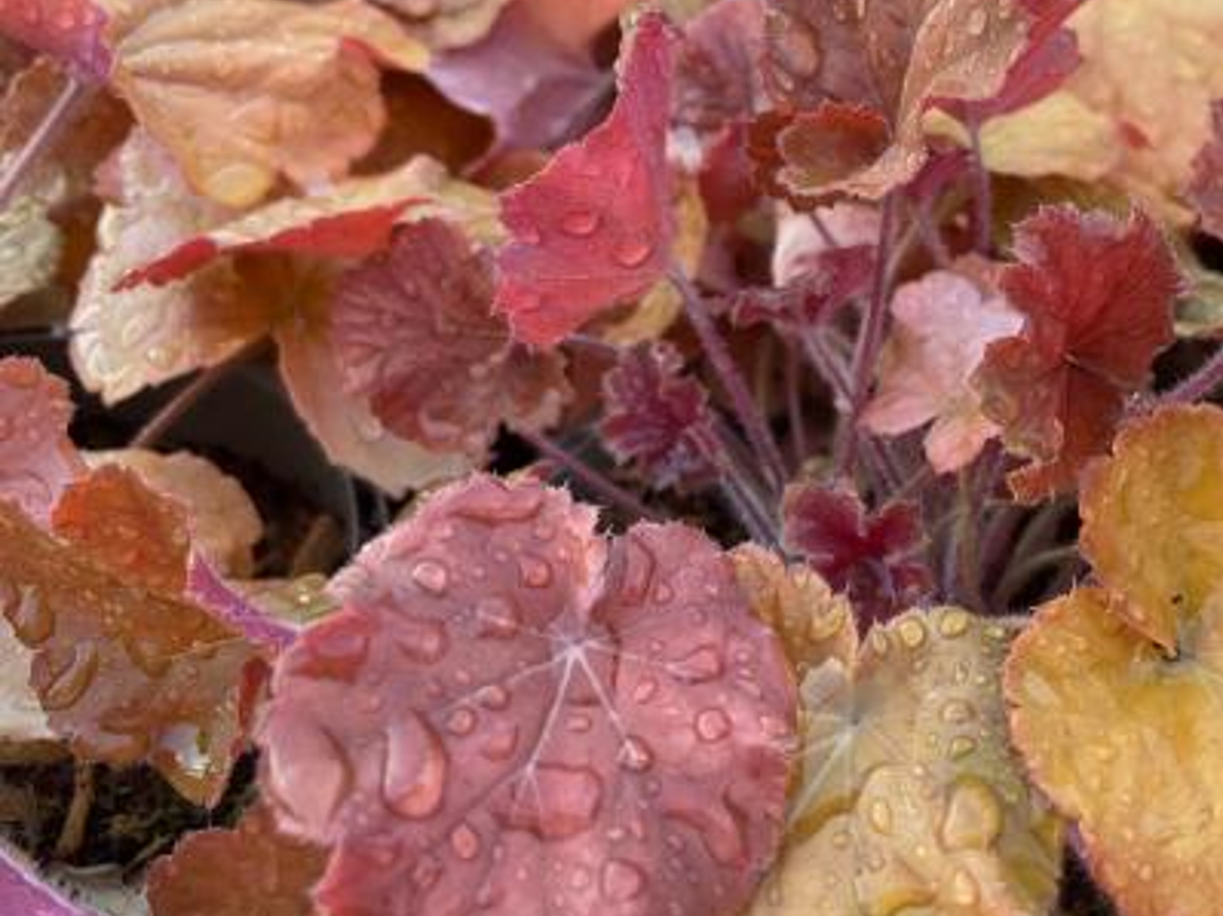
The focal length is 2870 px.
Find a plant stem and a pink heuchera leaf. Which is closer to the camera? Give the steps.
Plant stem: at (731, 381), depth ≈ 50.6 cm
Pink heuchera leaf: at (596, 206), depth ≈ 44.5 cm
Depths: 44.5 < 50.6
Closer to the camera: pink heuchera leaf
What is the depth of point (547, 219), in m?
0.442
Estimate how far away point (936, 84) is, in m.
0.444
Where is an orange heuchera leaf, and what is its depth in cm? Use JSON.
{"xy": [1150, 16], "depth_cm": 66.8}
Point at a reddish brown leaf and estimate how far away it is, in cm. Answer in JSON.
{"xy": [890, 26], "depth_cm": 47.3}
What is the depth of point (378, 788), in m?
0.391
